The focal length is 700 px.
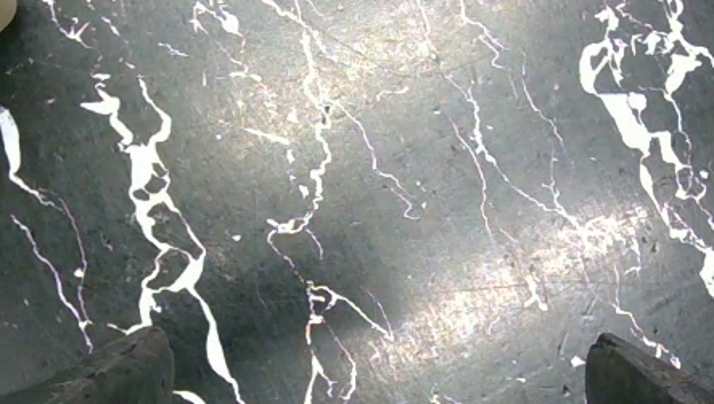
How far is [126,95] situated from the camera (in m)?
0.272

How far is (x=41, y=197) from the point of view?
0.269 metres

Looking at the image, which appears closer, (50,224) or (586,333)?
(50,224)

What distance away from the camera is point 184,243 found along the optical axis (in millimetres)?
274

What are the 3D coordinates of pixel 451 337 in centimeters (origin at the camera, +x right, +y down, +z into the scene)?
(3.9, 5.6, 28.4)

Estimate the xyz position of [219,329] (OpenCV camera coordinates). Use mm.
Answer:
(-54, 51, 275)

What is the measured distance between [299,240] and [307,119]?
4.8 centimetres

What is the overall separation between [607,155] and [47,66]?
0.736 feet

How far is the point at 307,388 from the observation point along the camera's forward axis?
0.278 meters

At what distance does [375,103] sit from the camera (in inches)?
11.08

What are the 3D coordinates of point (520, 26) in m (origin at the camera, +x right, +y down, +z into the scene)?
(0.067, -0.071, 0.287)

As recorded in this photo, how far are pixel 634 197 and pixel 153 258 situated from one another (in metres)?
0.199

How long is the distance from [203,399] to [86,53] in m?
0.140

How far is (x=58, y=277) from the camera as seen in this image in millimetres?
269

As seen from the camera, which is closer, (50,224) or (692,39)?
(50,224)

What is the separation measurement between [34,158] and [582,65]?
0.220 metres

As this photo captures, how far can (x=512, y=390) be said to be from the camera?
28.7 centimetres

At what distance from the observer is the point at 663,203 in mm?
293

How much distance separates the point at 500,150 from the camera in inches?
11.26

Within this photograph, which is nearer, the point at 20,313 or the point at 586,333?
the point at 20,313

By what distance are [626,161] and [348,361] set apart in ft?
0.471
